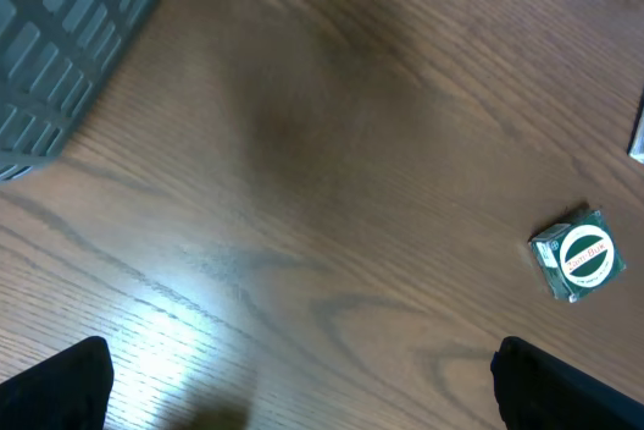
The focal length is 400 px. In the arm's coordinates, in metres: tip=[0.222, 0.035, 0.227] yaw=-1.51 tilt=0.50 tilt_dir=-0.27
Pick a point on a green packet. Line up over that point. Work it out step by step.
Green packet: at (576, 254)
Where the gripper would land: (247, 263)
Offset right in the picture ≈ 0.290 m
Offset up in the picture ≈ 0.009 m
Picture right, in the arm's axes = (cos(yaw), sin(yaw)) = (cos(-1.51), sin(-1.51)) = (0.061, -0.998)
Picture up, in the arm's axes = (-sin(yaw), cos(yaw)) = (0.998, 0.061)
Move = offset right * picture right + offset up * picture up = 0.290 * (0.061, -0.998) + 0.009 * (0.998, 0.061) = (0.027, -0.289) m
New position = tip + move = (0.222, 0.035) + (0.027, -0.289) = (0.249, -0.254) m
Distance to move = sqrt(0.027^2 + (-0.289)^2) = 0.290 m
Lined up before moving (within 0.02 m)? 0.290 >= 0.02, so no
